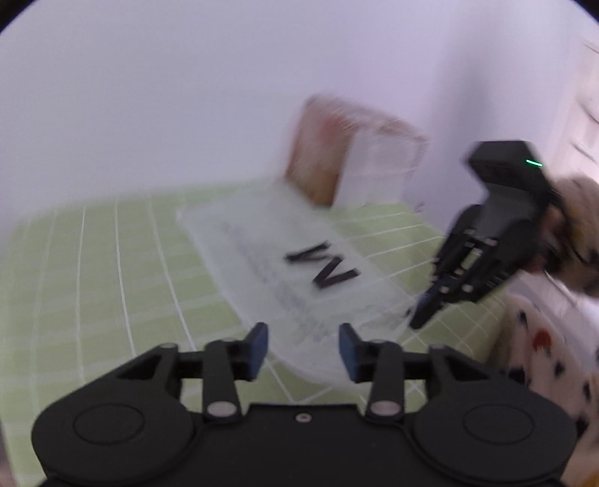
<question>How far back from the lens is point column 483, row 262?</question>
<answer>Looks like 168mm.</answer>
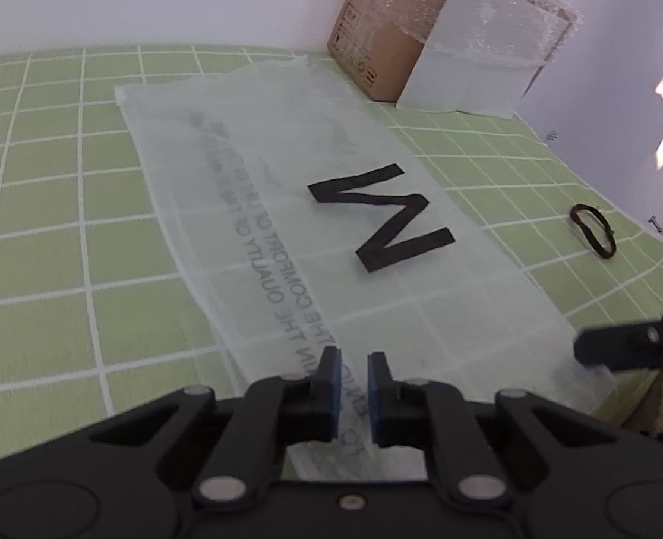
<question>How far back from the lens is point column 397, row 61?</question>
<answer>Looks like 342mm.</answer>
